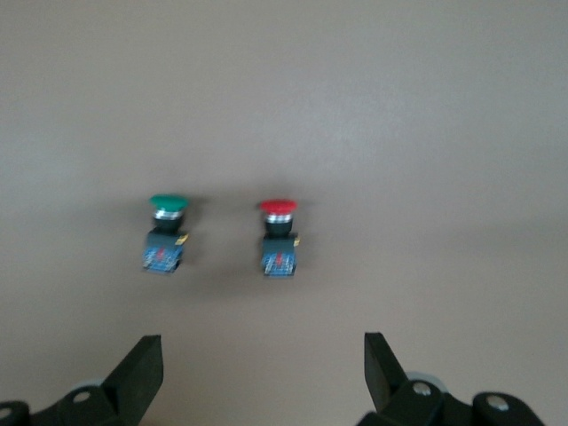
Prompt: At which pixel can you see the red button, and how far away, in centimeters?
Response: <280, 232>, 36.6 centimeters

Prompt: How far off is the spot at pixel <111, 112> from whoever took this picture (centimeters)?
Response: 36.3 centimeters.

Prompt: depth from camera for the spot at pixel <429, 216>
Report lengths in centimeters.
Response: 38.6 centimeters.

